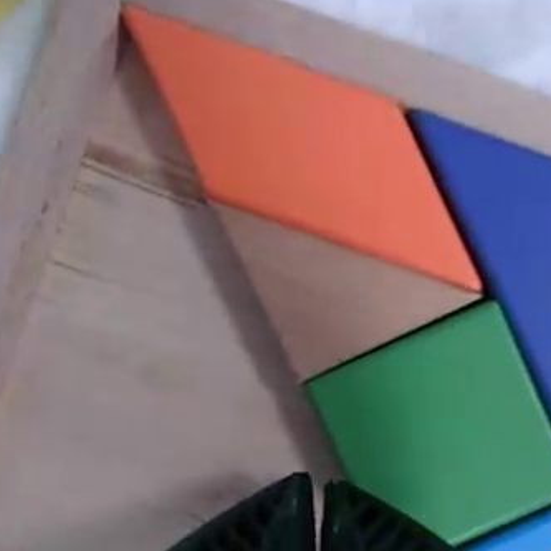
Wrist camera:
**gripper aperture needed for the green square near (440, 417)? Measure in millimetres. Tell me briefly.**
Measured across, the green square near (440, 417) comes to 34 millimetres.

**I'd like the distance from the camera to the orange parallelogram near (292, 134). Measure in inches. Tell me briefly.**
The z-distance from the camera to the orange parallelogram near (292, 134) is 5 inches.

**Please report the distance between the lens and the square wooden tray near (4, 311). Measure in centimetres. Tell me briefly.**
The range from the camera to the square wooden tray near (4, 311) is 13 centimetres.

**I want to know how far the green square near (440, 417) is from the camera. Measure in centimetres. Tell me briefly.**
In camera coordinates, the green square near (440, 417) has a depth of 13 centimetres.

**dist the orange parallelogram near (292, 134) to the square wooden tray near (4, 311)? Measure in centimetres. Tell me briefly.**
From the orange parallelogram near (292, 134) to the square wooden tray near (4, 311) it is 6 centimetres.

